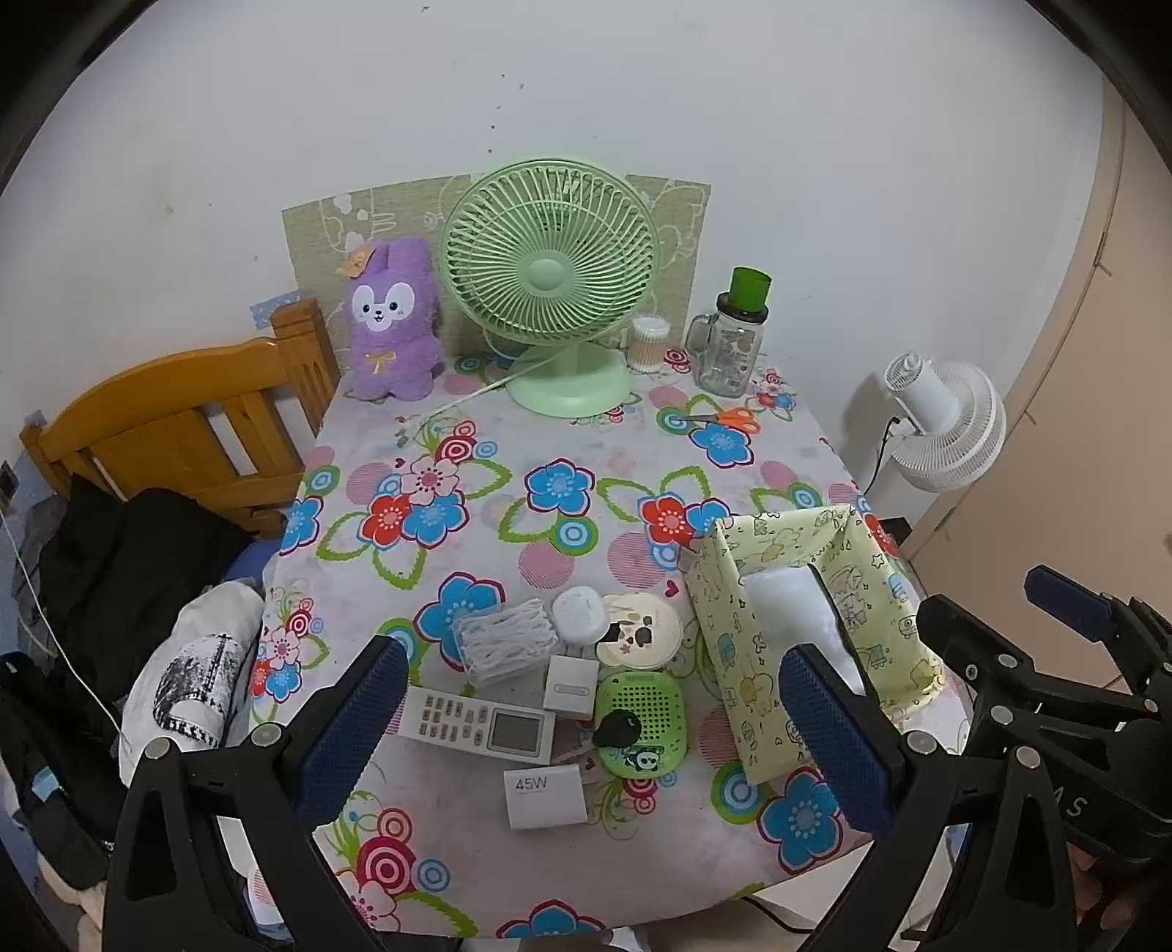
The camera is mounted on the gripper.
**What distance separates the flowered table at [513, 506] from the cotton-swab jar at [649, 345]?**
320 millimeters.

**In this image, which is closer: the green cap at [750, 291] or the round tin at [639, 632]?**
The round tin.

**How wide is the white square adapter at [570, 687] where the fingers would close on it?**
39 millimeters.

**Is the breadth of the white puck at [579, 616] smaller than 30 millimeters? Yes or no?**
No.

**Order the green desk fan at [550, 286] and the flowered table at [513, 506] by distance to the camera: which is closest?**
The green desk fan.

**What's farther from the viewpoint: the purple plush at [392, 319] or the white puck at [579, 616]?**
The purple plush.

